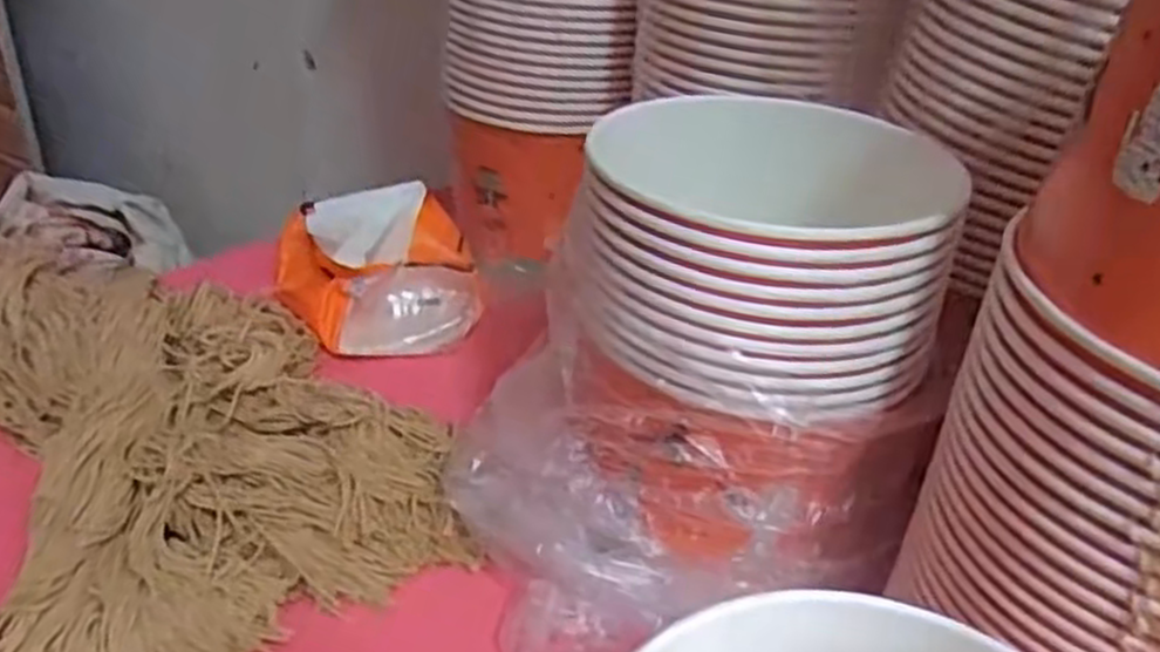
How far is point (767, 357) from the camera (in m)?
0.354
